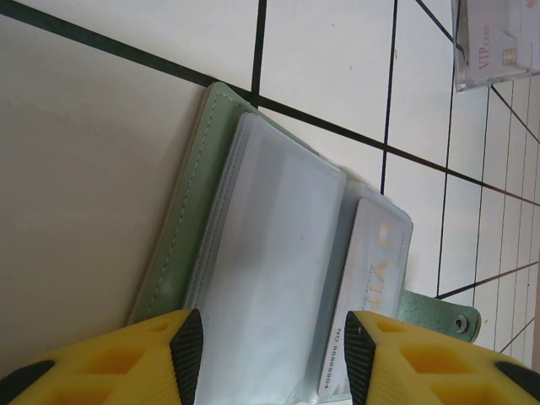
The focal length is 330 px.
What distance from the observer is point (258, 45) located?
0.123 metres

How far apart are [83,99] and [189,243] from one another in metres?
0.048

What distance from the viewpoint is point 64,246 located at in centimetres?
8.3

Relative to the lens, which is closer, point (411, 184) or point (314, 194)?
point (314, 194)

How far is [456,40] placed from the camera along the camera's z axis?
259 mm

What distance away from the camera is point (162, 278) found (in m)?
0.097

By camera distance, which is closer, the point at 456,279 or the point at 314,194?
the point at 314,194

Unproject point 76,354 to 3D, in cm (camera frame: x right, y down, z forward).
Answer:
(-3.8, 3.0, 6.6)

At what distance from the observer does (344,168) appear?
16.4 cm

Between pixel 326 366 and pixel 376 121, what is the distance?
0.127 meters

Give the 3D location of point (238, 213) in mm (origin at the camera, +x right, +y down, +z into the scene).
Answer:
(-10, 3, 109)

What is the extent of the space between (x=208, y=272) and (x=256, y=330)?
30 mm

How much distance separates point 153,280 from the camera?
96mm

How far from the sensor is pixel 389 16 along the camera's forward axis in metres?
0.188

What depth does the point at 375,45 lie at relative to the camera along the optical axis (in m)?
0.178

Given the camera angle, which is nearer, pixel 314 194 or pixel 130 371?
pixel 130 371

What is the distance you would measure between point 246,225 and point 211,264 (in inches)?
0.69
